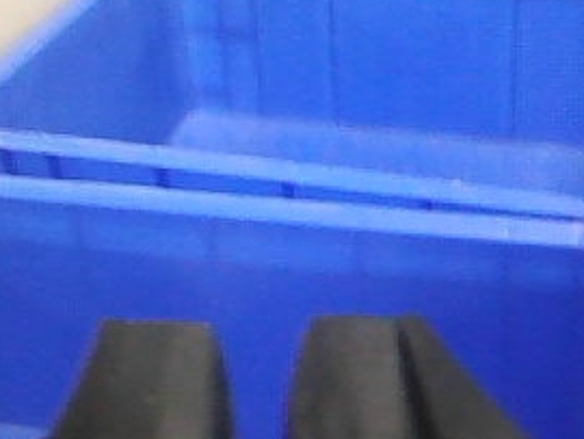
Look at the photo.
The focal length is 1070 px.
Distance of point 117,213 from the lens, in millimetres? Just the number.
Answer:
506
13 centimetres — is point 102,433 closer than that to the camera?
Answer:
Yep
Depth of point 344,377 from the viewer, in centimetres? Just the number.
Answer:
10.6
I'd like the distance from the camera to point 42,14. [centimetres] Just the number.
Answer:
75.0
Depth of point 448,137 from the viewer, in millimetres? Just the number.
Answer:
827
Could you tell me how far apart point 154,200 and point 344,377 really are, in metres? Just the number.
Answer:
0.404
